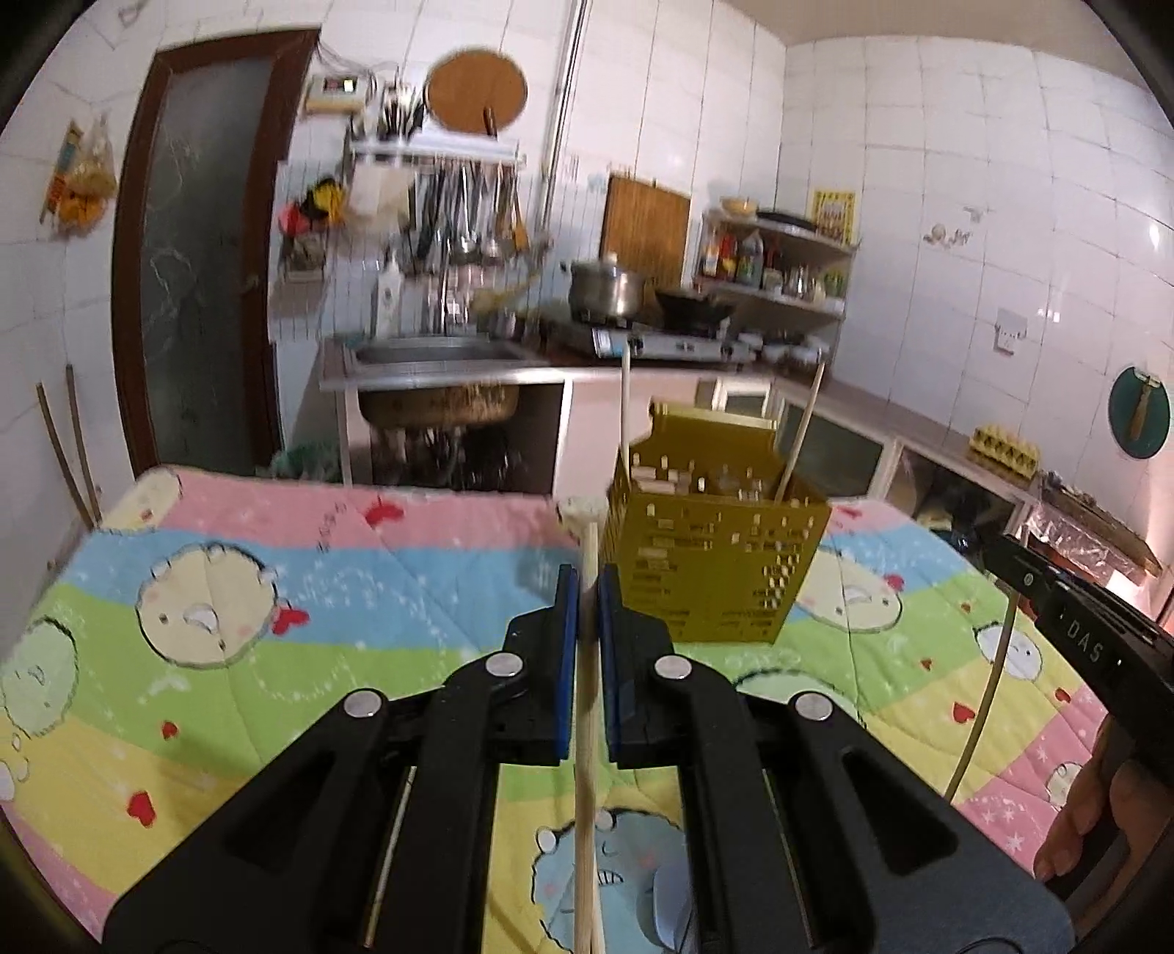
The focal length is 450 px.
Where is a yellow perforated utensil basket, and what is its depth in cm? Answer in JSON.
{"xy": [698, 538], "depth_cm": 29.2}
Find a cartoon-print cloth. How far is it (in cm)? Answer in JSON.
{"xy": [221, 610], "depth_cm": 25.5}
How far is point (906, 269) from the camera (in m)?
1.512
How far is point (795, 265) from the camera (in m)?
1.873
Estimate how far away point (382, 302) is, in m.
1.282
